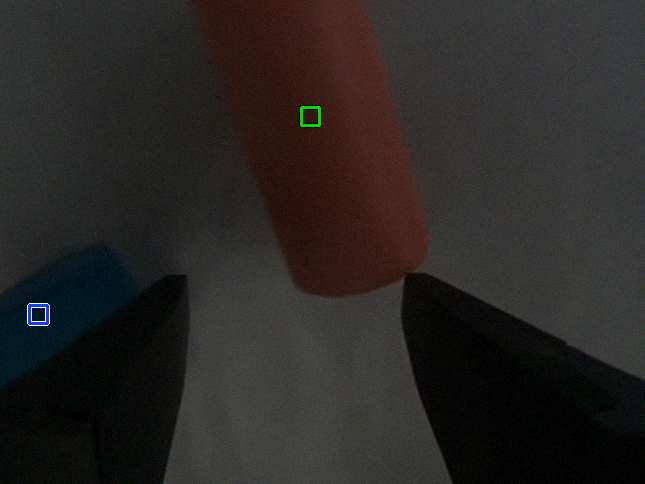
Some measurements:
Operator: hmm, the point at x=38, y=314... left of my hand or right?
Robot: left
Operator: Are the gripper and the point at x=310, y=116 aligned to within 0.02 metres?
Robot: no
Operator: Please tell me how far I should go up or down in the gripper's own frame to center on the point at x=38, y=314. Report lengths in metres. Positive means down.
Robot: 0.004
